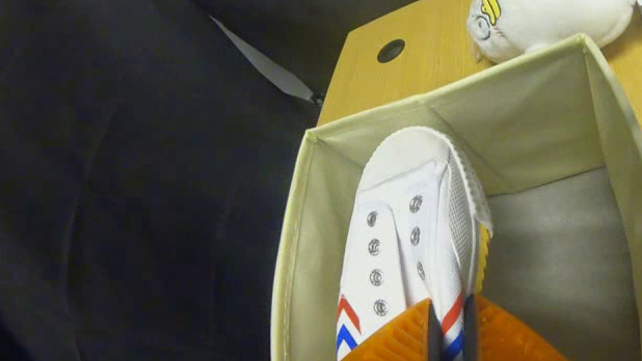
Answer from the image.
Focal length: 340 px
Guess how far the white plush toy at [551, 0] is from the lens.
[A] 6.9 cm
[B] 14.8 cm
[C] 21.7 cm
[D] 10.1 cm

[C]

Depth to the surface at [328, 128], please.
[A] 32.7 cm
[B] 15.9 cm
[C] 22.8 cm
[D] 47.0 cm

[C]

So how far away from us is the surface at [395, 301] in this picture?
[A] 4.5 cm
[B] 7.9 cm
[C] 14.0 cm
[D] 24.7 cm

[C]

